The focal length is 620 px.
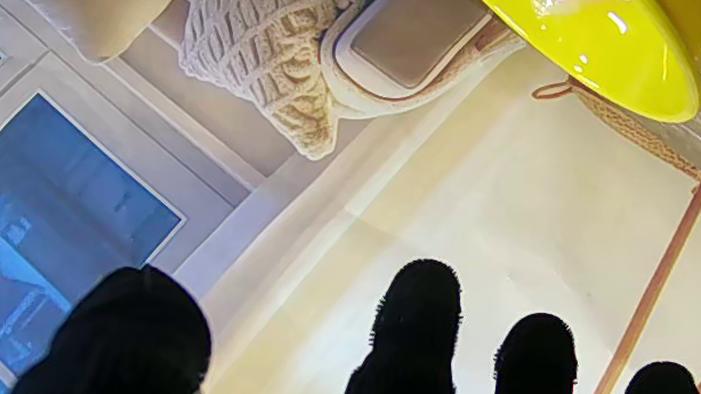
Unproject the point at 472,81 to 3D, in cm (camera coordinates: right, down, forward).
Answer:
(12.1, -11.2, 61.1)

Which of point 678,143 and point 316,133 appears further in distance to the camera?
point 316,133

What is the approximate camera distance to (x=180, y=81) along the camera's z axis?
0.659 meters

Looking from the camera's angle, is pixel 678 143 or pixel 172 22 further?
pixel 172 22

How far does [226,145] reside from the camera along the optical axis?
0.626 metres

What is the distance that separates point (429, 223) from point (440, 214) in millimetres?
13

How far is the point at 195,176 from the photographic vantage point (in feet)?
2.042

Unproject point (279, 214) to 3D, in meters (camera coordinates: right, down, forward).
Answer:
(-0.062, 0.017, 0.599)

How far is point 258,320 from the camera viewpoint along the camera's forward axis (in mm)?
583

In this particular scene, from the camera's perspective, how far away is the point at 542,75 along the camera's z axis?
0.595 metres

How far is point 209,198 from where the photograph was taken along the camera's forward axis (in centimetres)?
61.3

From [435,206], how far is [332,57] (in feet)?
0.564

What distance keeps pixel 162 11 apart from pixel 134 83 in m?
0.084

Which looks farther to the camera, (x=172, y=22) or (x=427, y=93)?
(x=172, y=22)

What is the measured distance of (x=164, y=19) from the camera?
690mm

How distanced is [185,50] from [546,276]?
1.369 feet

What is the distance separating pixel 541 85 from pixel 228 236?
1.079 feet

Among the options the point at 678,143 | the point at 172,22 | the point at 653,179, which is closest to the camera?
the point at 678,143

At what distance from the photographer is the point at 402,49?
0.611 m

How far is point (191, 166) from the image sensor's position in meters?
0.626

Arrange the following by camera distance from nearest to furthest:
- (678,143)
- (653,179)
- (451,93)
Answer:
(678,143)
(653,179)
(451,93)

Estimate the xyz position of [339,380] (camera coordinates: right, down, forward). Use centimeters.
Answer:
(-0.8, 17.3, 58.2)

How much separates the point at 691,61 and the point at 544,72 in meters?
0.417
